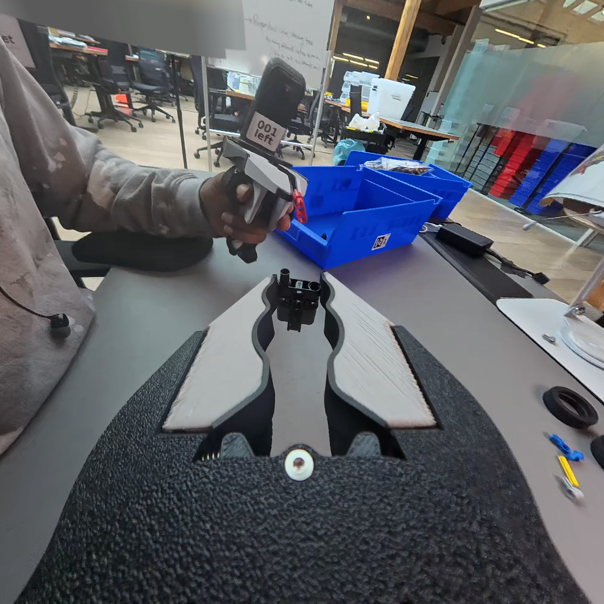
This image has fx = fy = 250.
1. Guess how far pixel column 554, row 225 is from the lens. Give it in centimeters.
Close to 354.7 centimeters.
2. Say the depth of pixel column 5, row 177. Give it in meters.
Estimated at 0.193 meters.
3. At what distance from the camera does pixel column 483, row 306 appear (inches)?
It's 16.3 inches away.
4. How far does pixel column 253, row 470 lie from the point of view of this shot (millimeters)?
Pixel column 253, row 470 sits about 51 millimeters away.
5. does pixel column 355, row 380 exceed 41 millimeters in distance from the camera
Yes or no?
Yes.
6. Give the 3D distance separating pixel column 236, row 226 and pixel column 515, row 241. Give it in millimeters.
roughly 3508 millimeters
